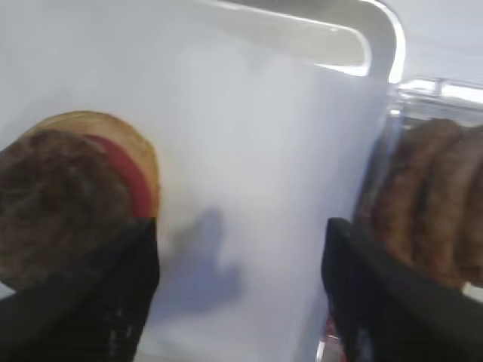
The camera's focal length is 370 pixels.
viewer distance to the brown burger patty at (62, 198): 19.8 cm
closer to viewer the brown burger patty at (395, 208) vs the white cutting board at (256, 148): the brown burger patty
